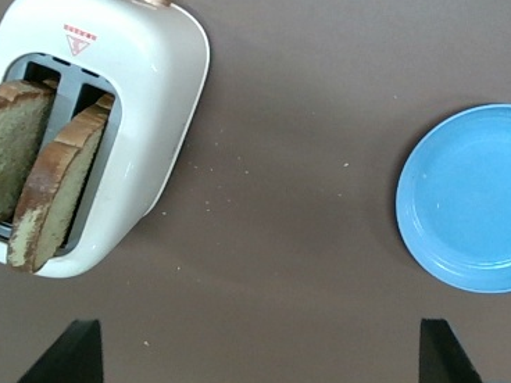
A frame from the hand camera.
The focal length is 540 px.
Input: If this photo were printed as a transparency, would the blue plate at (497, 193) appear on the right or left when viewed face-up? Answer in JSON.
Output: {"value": "right"}
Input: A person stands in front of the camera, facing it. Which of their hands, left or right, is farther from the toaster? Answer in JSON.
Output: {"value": "left"}
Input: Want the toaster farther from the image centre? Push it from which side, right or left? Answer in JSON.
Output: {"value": "right"}
